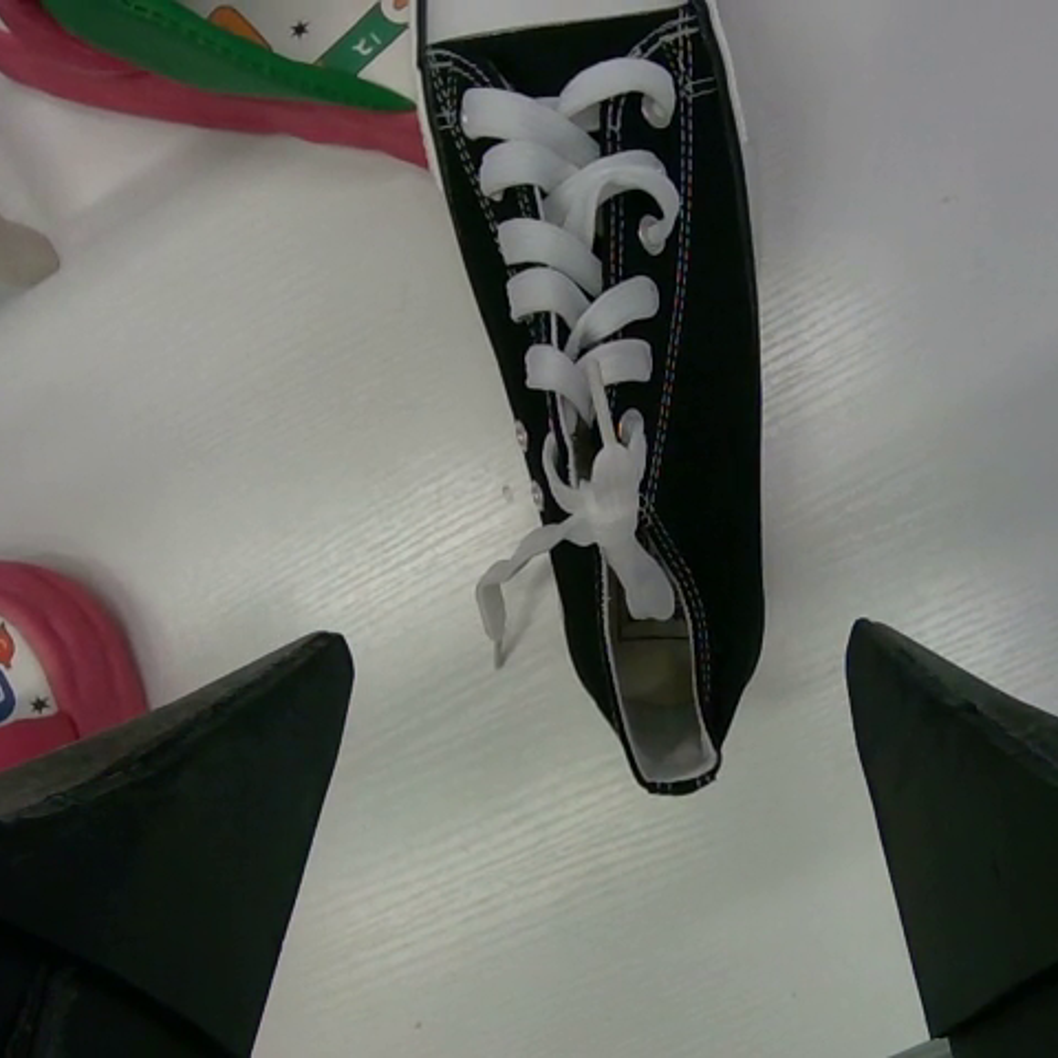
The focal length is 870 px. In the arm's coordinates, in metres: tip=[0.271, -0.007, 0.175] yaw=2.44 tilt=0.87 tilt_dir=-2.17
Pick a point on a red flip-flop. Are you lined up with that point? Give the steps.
Red flip-flop: at (27, 671)
Where the gripper would land if lowered vertically: (644, 606)
Error right in the image ≈ -0.217 m
Error up in the image ≈ -0.026 m
Image right, in the arm's axes = (cos(yaw), sin(yaw)) = (cos(2.44), sin(2.44)) = (-0.764, 0.645)
Image up, in the arm's axes = (-sin(yaw), cos(yaw)) = (-0.645, -0.764)
Move = error right · image right + error up · image up = -0.217 · (-0.764, 0.645) + (-0.026) · (-0.645, -0.764) = (0.183, -0.120) m
Target = tip + move = (0.271, -0.007) + (0.183, -0.120) = (0.454, -0.127) m
Length of the move = √(0.183² + (-0.120)²) = 0.219 m
Lined up (within 0.02 m)? 0.219 ≥ 0.02, so no
